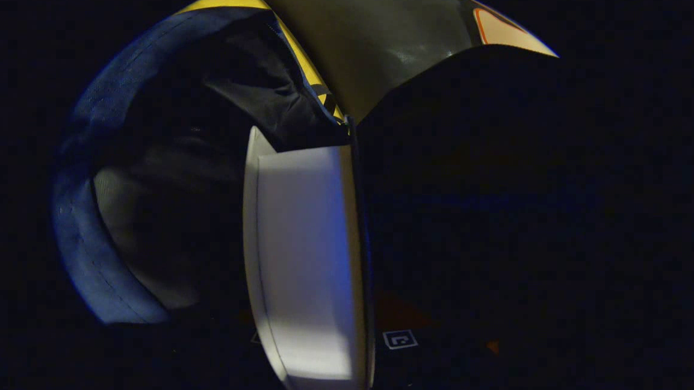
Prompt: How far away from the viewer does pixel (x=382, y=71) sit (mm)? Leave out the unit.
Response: 285

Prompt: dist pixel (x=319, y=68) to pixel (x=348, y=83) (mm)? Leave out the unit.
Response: 69

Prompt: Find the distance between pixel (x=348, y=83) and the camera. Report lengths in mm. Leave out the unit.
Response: 329

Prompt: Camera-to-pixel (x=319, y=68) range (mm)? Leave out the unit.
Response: 301

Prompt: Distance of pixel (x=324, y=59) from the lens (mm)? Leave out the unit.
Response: 275

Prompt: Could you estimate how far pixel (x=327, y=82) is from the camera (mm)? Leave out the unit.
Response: 336

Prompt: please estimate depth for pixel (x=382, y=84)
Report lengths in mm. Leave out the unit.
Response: 315

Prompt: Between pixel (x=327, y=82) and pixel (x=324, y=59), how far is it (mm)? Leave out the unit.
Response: 66

